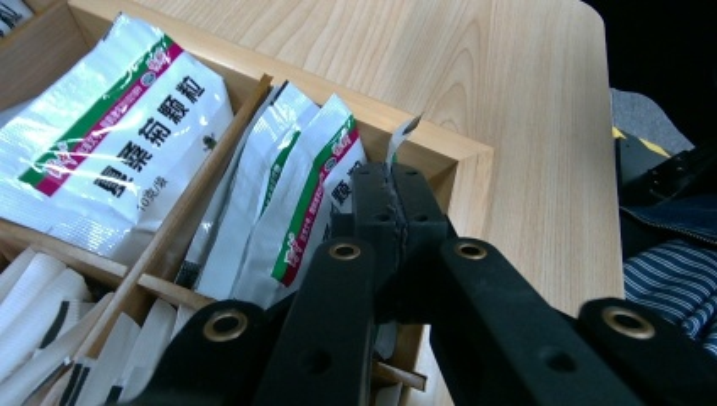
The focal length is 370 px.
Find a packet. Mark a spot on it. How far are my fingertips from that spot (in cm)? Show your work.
Where the fingertips would meet: at (391, 224), depth ≈ 11.2 cm
Packet: at (109, 142), depth ≈ 9.8 cm
Ahead = object depth − fingertip depth = 9.8 − 11.2 = -1.4 cm
Right of the fingertips ≈ -7.8 cm
Down from the fingertips ≈ -2.3 cm
Distance = √(ahead² + right² + down²) = √((-1.4)² + (-7.8)² + (-2.3)²) = 8.3 cm
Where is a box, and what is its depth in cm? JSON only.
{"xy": [454, 159], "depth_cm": 11.9}
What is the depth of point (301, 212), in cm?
10.1
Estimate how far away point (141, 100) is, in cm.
10.4
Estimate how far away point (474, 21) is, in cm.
29.4
